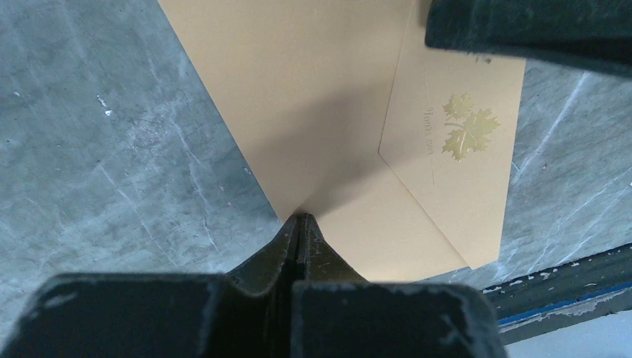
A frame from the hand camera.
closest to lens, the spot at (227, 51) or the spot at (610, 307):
the spot at (227, 51)
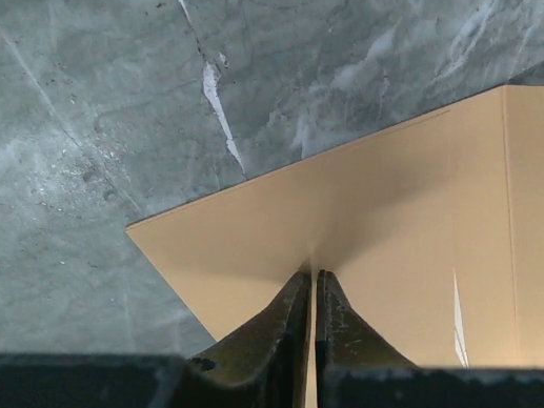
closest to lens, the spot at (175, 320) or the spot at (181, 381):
the spot at (181, 381)
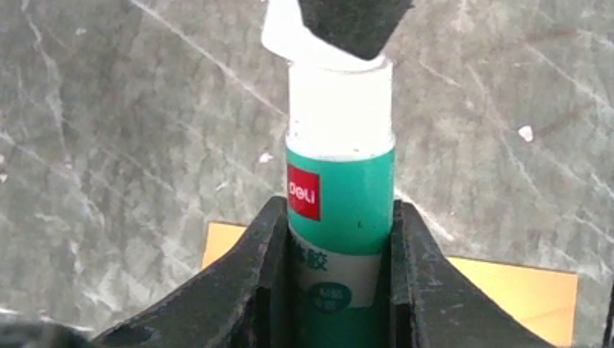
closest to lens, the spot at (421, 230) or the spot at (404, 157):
the spot at (421, 230)
